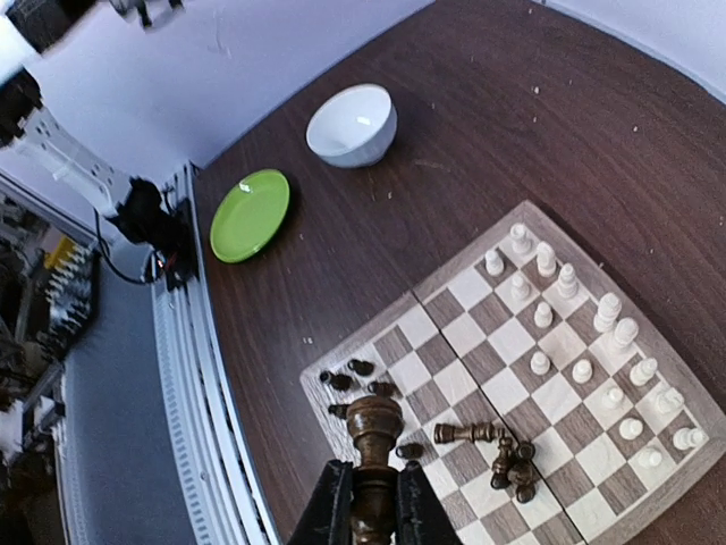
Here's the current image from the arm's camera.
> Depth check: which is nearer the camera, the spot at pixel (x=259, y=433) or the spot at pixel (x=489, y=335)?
The spot at pixel (x=489, y=335) is the nearer one.
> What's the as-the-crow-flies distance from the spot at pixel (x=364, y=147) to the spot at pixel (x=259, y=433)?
Somewhere around 34.8 cm.
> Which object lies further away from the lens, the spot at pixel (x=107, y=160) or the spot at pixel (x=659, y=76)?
I think the spot at pixel (x=107, y=160).
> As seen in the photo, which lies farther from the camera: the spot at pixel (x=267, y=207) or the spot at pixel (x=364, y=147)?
The spot at pixel (x=267, y=207), it's more distant.
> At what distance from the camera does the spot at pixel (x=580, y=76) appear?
Looks like 40.3 cm.
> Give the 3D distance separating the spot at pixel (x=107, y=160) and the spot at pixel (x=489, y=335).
About 77.9 cm, straight-line.
